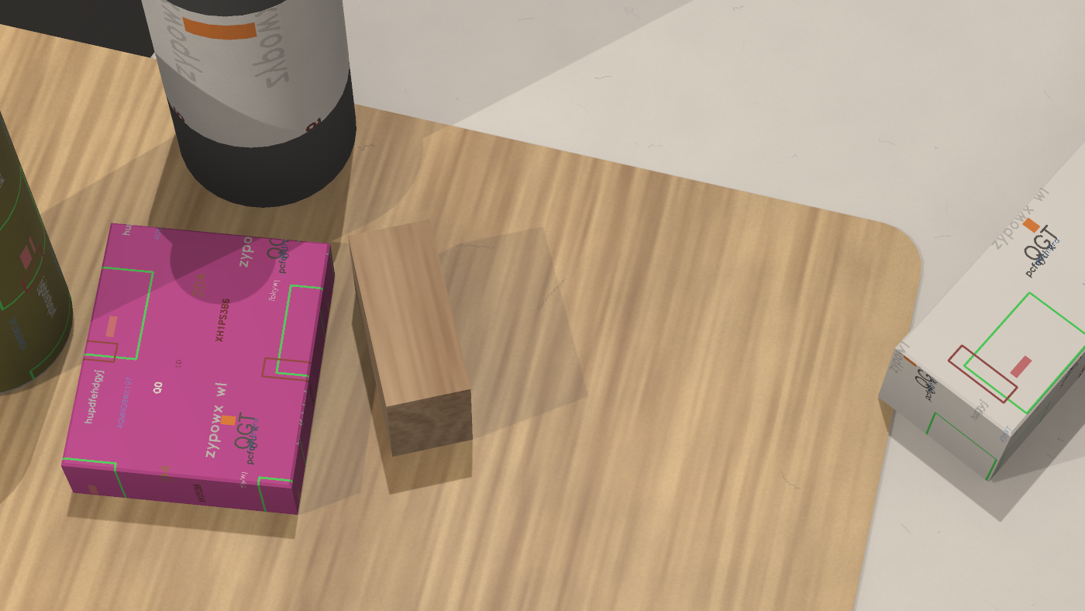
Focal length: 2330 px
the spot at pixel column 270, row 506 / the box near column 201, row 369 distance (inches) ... 2
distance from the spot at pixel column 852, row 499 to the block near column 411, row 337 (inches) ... 6
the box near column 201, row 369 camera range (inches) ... 28
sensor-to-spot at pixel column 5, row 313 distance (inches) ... 27
